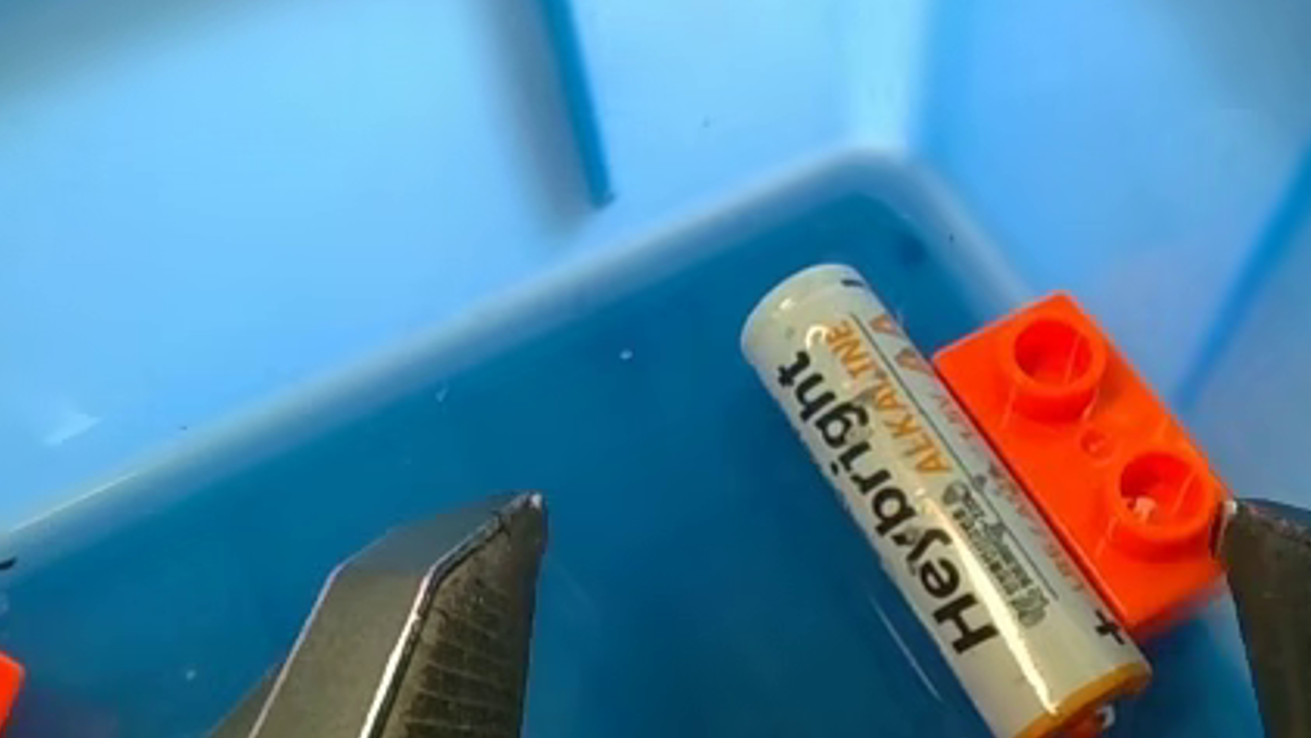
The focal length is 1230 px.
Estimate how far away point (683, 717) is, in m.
0.117
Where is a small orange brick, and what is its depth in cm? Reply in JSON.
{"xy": [1085, 459], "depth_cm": 11.5}
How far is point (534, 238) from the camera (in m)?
0.131
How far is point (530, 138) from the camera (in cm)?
12.1
